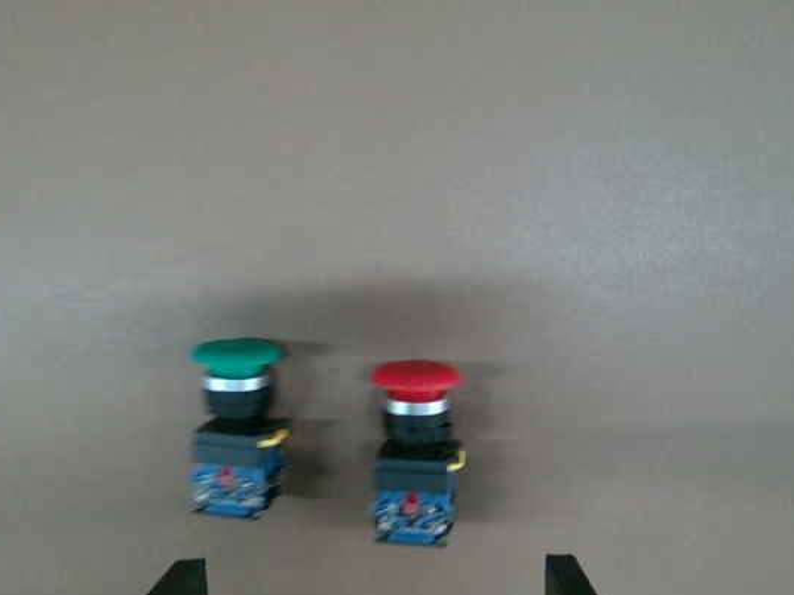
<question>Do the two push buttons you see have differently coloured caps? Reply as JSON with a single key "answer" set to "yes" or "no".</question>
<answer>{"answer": "yes"}</answer>
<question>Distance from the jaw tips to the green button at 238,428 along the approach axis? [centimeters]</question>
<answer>10.6 centimeters or so.</answer>
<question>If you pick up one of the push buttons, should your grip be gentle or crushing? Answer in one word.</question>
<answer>Gentle</answer>
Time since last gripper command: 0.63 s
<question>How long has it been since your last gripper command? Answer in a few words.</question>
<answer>0.63 s</answer>
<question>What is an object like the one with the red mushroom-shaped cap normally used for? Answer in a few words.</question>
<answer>Stopping a machine</answer>
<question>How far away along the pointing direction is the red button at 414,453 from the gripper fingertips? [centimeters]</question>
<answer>Around 9.3 centimeters to go.</answer>
